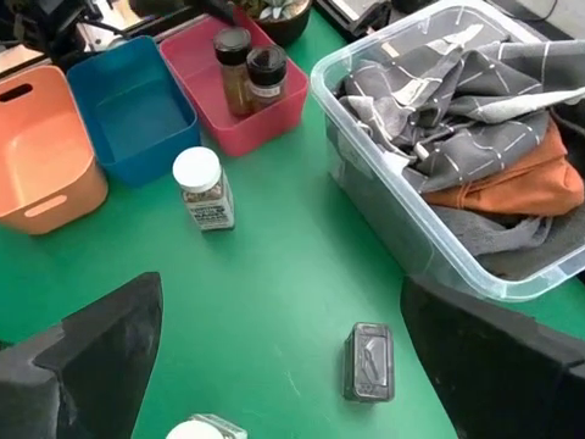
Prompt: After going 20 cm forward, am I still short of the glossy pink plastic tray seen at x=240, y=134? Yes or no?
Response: Yes.

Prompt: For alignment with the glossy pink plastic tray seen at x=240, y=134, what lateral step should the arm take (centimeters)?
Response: 1.9 cm to the left.

